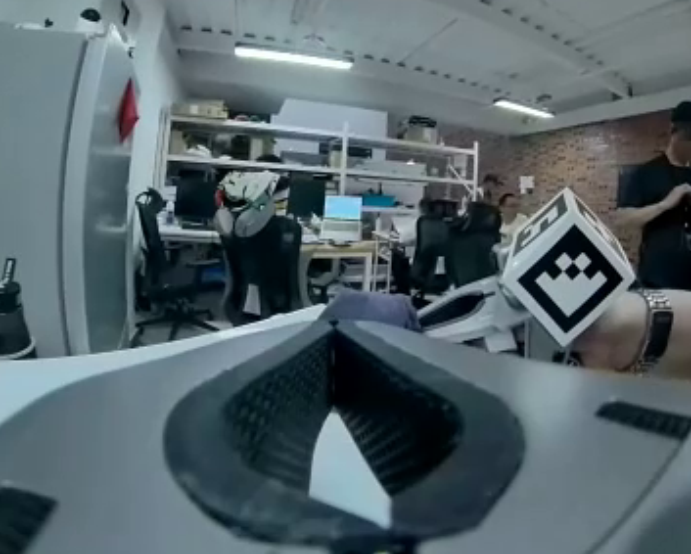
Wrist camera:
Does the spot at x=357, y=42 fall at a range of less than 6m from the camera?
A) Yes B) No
A) Yes
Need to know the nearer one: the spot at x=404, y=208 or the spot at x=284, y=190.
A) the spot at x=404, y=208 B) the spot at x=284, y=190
B) the spot at x=284, y=190
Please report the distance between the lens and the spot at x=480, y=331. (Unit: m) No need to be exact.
0.2m.
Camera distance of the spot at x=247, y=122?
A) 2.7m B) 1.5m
A) 2.7m
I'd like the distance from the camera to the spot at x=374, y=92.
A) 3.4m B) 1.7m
A) 3.4m
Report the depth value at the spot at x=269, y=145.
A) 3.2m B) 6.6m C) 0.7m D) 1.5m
A) 3.2m
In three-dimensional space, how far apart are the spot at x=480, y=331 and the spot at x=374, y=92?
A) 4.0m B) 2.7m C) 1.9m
A) 4.0m
